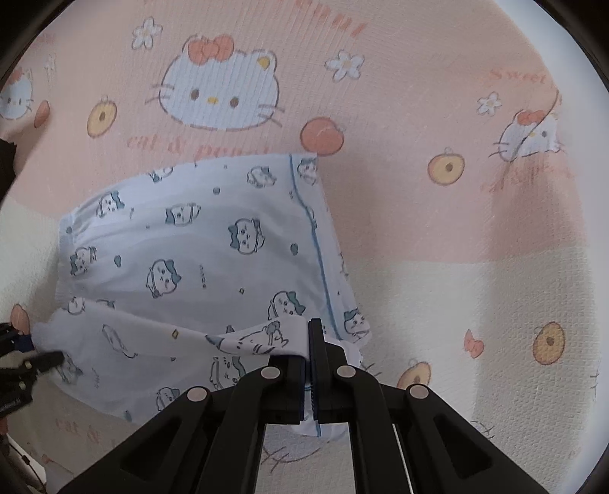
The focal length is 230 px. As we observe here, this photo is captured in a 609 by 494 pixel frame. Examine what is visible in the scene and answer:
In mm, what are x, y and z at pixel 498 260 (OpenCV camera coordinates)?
(344, 4, 310)

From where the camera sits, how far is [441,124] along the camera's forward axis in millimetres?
323

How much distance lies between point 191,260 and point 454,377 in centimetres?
38.2

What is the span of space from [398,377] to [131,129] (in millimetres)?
465

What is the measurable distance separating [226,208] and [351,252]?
151 millimetres

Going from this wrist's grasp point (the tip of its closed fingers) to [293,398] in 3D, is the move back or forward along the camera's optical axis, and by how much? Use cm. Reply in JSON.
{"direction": "back", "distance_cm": 6.1}

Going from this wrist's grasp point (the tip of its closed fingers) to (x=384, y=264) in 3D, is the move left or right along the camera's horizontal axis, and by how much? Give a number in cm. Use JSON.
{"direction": "right", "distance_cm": 9.9}

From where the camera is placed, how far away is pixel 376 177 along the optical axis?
328 mm

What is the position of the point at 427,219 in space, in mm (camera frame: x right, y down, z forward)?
(199, -64, 339)

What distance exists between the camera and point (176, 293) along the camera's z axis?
0.641 feet

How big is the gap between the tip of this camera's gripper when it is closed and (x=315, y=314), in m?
0.106

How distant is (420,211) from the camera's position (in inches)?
13.32

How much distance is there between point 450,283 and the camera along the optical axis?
0.313 meters

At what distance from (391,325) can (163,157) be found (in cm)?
34.4

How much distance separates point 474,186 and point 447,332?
0.914ft

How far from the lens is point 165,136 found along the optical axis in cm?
23.2

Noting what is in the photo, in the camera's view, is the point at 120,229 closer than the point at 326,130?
Yes

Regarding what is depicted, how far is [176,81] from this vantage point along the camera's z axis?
0.213m

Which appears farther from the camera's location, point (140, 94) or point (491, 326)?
point (491, 326)

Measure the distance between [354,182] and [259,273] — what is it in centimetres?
18.6

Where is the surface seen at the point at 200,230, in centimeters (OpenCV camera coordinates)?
(-10.7, -2.9, 22.3)

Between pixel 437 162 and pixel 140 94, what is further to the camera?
pixel 437 162

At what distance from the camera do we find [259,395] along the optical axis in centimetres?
6.3

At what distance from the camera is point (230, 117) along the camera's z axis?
26.9 centimetres

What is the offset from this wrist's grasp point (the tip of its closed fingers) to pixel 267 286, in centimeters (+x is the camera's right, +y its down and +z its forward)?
(-3.9, -0.9, 9.8)
